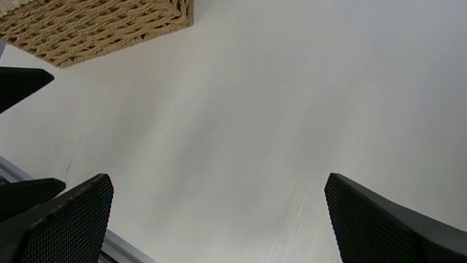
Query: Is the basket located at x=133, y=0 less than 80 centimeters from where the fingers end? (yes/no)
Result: yes
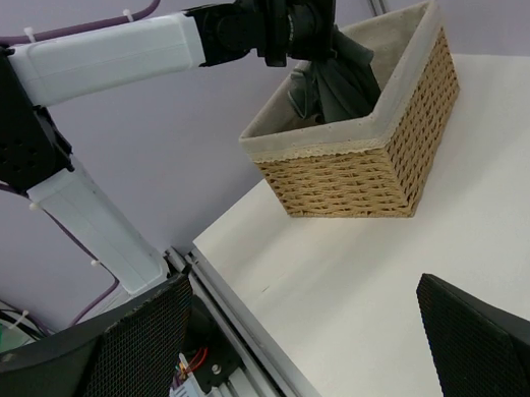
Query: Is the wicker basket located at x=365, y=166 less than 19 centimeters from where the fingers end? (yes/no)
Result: no
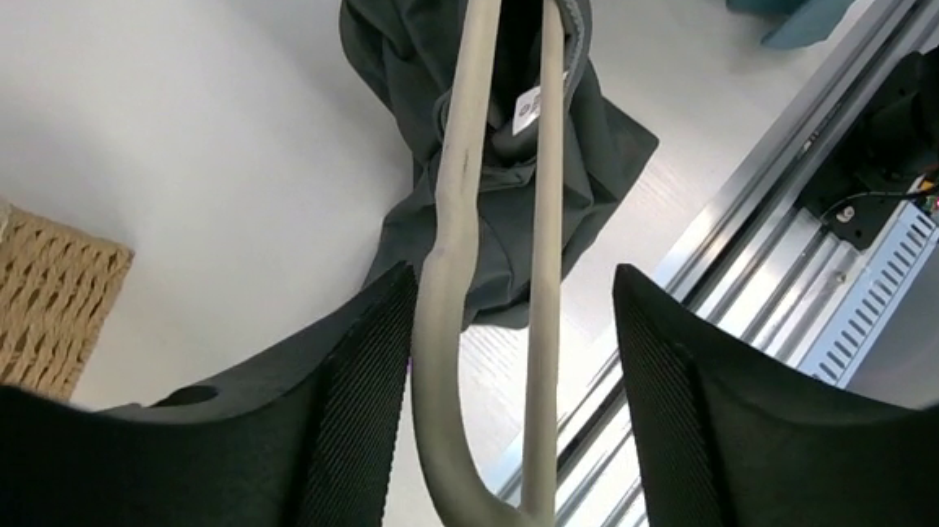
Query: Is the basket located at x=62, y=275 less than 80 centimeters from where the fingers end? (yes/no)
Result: yes
